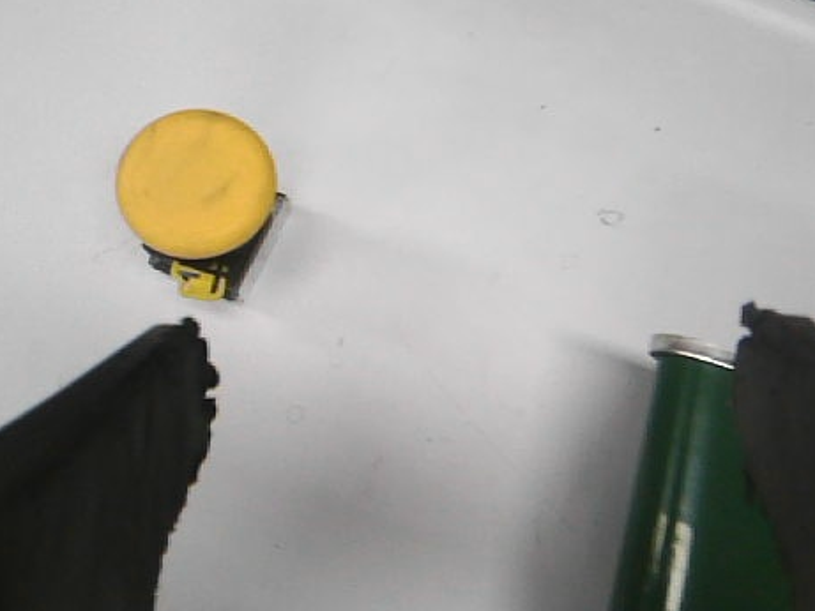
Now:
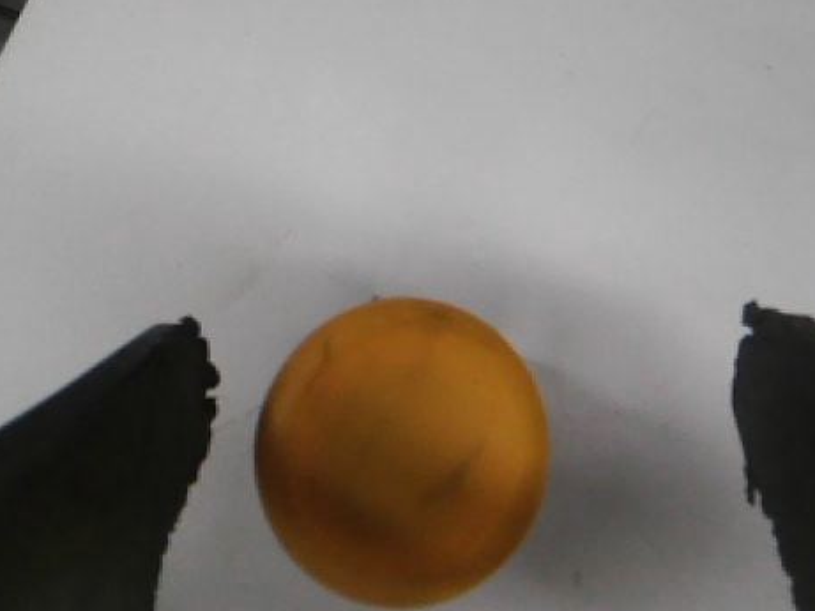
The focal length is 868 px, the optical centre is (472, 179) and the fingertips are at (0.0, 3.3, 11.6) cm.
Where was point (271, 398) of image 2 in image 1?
[122, 160]
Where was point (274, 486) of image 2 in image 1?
[125, 197]
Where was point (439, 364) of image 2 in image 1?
[215, 136]
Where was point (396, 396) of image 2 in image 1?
[192, 152]
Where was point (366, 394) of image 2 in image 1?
[175, 151]
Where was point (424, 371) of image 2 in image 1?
[207, 139]
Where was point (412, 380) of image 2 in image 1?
[200, 144]
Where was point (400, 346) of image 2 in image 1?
[194, 128]
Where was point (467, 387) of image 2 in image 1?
[230, 147]
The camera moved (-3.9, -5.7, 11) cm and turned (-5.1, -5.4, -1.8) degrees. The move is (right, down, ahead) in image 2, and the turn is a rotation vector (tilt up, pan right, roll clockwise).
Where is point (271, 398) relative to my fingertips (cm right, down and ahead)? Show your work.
Match in image 1: (122, 160)
Lens distortion: small
Without the rotation = (122, 160) rotated by (5.1, 5.4, 1.8) degrees = (214, 75)
Shift in y = 75 - 398 = -323 px
Pixels from centre = 75 - 179 = -104 px
Depth = (focal length * move down - pixels from centre * move ahead) / shift = (868 * (-5.7) - (-104) * 11) / (-323) = (-4947.6 - (-1144)) / (-323) = -3803.6 / (-323) = 11.8 cm
Right of the camera = (x - centre x) * depth / focal length = (271 - 472) * 11.8 / 868 = -2.7 cm
Down from the camera = (y - centre y) * depth / focal length = (398 - 179) * 11.8 / 868 = 3.0 cm
Offset = (right, down, depth) - fingertips = (-2.7, 3.0, 11.8) - (0.0, 3.3, 11.6) = (-2.7, -0.3, 0.2) cm
Would closing now pinch that exact spot? maybe
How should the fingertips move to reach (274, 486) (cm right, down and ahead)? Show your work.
Match in image 1: (125, 197)
Lens distortion: small
Without the rotation = (125, 197) rotated by (5.1, 5.4, 1.8) degrees = (217, 111)
Shift in y = 111 - 486 = -375 px
Pixels from centre = 111 - 179 = -68 px
Depth = (focal length * move down - pixels from centre * move ahead) / shift = (868 * (-5.7) - (-68) * 11) / (-375) = (-4947.6 - (-748)) / (-375) = -4199.6 / (-375) = 11.2 cm
Right of the camera = (x - centre x) * depth / focal length = (274 - 472) * 11.2 / 868 = -2.6 cm
Down from the camera = (y - centre y) * depth / focal length = (486 - 179) * 11.2 / 868 = 4.0 cm
Offset = (right, down, depth) - fingertips = (-2.6, 4.0, 11.2) - (0.0, 3.3, 11.6) = (-2.6, 0.7, -0.4) cm
Would closing now pinch that exact spot? maybe
